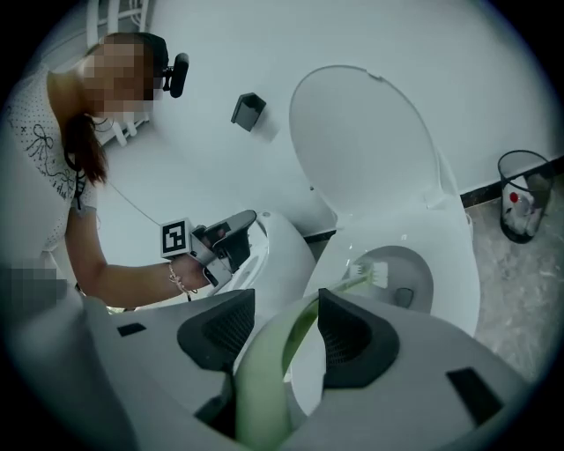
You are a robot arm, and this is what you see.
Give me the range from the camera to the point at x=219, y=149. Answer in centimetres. 94 cm
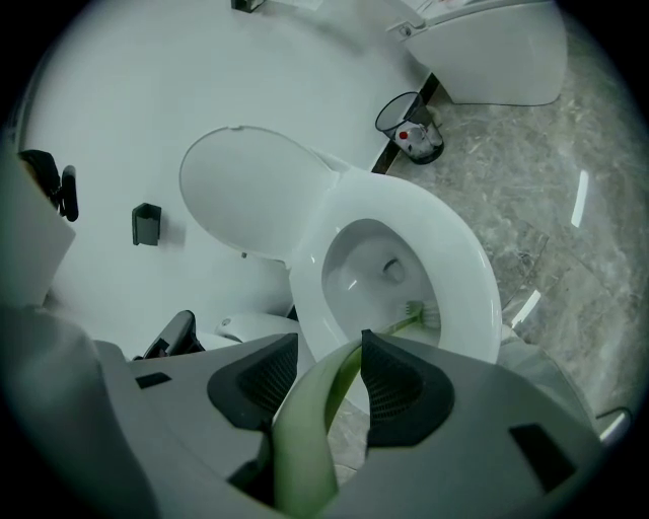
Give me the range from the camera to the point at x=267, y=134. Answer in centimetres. 30 cm
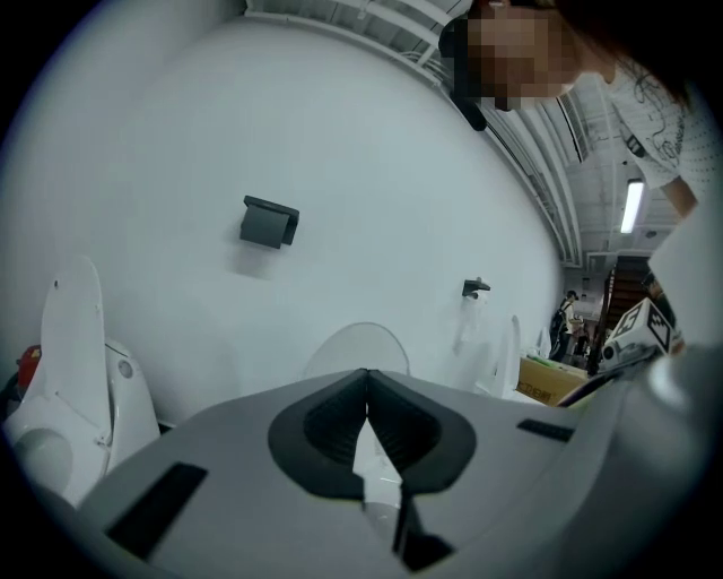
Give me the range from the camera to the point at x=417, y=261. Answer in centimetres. 78 cm
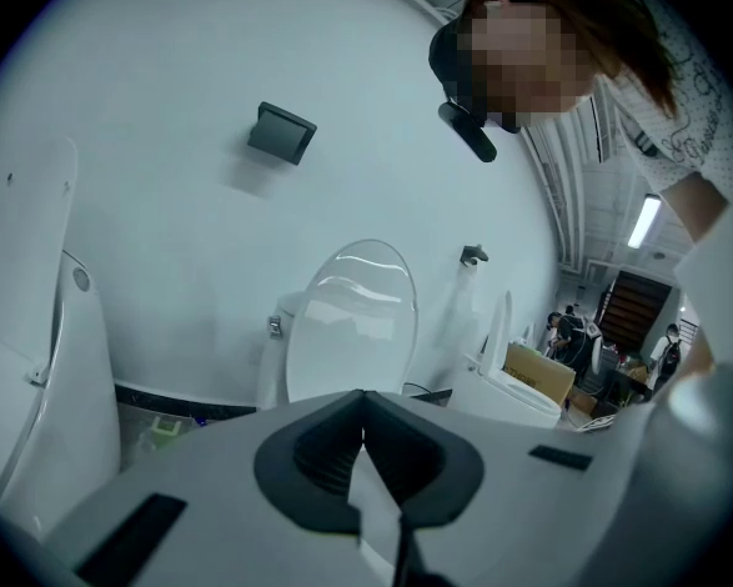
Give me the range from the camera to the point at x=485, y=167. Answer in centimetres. 98 cm
